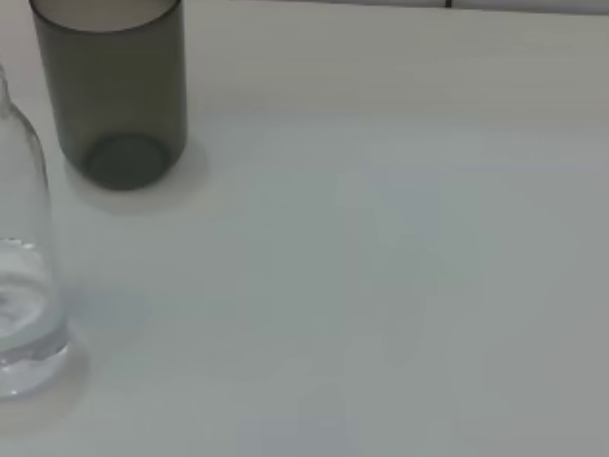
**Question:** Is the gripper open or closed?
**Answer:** The gripper isn't visible in the photo, so it's not possible to tell.

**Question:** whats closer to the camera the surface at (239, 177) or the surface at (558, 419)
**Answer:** the surface at (558, 419)

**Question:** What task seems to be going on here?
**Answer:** No task can be made out, as the photo only shows items standing on a pale surface.

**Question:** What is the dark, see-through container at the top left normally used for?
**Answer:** It is normally used for holding a drink.

